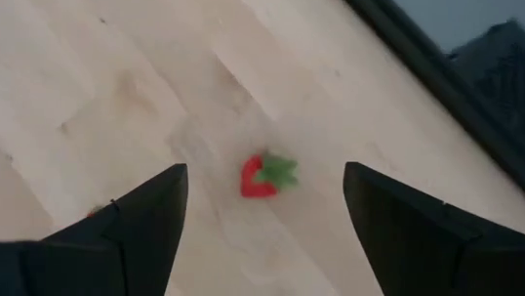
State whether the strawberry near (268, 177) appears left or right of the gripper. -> right
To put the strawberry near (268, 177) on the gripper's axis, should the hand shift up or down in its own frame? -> down
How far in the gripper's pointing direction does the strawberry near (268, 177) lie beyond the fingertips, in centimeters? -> 12.5
